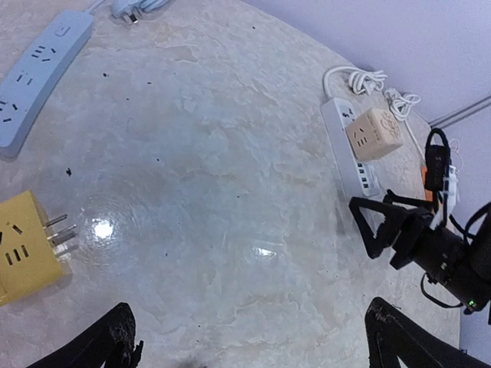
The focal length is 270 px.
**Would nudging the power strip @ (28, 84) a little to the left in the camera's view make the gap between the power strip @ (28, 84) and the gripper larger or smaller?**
Larger.

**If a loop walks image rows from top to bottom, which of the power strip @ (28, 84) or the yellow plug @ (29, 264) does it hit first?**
The power strip.

